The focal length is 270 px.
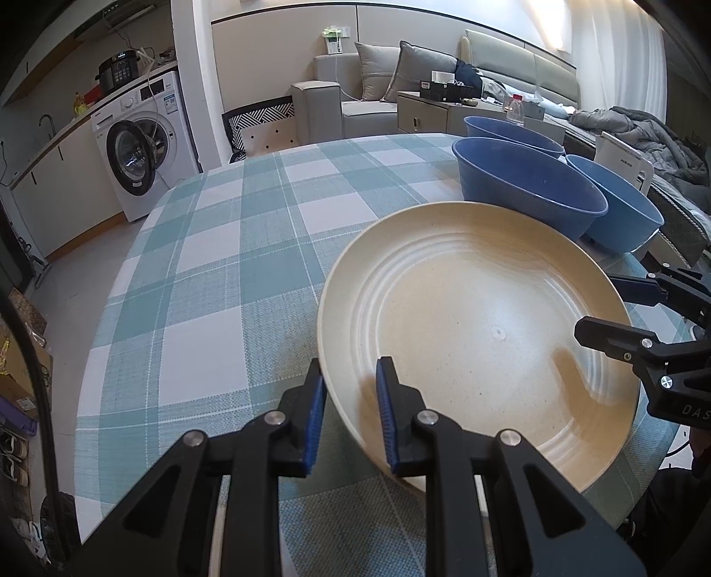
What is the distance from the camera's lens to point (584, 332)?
0.114m

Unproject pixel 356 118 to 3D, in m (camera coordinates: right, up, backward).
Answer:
(0.014, 0.892, -1.168)

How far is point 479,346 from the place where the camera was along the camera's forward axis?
13.9 cm

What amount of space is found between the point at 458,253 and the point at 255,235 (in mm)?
206

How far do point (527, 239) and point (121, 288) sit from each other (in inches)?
16.09

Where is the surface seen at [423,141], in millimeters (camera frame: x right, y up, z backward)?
(146, 319, -489)

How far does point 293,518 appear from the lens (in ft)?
0.344

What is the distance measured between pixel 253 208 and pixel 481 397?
320mm

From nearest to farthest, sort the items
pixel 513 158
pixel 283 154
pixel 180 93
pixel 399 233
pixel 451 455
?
1. pixel 451 455
2. pixel 399 233
3. pixel 513 158
4. pixel 283 154
5. pixel 180 93

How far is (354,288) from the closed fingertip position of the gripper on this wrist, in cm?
4.5

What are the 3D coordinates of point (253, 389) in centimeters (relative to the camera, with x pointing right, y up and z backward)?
(-6.4, -6.0, -15.9)

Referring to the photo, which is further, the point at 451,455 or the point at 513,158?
the point at 513,158

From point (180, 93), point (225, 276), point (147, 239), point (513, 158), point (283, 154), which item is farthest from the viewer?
point (180, 93)

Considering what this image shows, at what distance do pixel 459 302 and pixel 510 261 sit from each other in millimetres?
59

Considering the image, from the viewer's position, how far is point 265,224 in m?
0.288

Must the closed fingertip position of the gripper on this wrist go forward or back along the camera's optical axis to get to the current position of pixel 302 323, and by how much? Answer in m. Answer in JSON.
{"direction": "forward", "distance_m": 0.063}

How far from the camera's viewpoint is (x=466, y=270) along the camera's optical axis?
0.174m

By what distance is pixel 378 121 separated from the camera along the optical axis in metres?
1.195

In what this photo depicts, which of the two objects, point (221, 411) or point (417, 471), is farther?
point (221, 411)

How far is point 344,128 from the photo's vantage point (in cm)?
120.2

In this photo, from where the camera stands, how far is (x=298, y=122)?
4.830 feet

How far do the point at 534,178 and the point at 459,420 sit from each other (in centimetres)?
29.5

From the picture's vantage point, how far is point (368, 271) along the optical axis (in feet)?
0.540

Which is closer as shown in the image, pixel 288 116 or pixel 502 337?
pixel 502 337

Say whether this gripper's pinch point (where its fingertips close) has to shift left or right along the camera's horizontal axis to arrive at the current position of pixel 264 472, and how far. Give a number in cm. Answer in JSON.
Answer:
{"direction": "left", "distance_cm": 2.1}

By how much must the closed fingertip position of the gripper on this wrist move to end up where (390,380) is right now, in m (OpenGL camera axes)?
(0.014, 0.003, 0.033)

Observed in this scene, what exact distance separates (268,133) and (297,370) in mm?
2086
